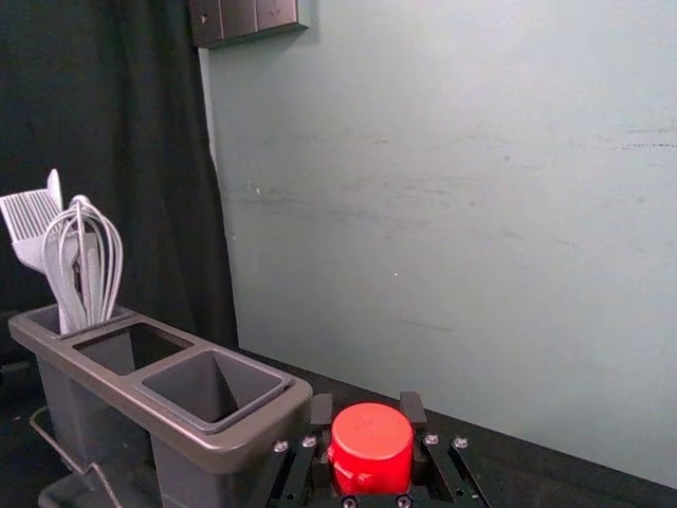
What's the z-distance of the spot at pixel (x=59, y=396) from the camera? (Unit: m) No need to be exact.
0.28 m
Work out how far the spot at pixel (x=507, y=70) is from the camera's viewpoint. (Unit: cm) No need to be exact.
58 cm
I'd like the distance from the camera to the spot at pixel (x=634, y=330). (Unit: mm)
575 mm
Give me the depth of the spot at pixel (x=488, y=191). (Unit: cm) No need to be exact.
64 cm
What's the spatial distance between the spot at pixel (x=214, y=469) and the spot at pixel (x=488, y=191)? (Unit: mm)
579 mm
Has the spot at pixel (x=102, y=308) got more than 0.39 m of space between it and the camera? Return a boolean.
false
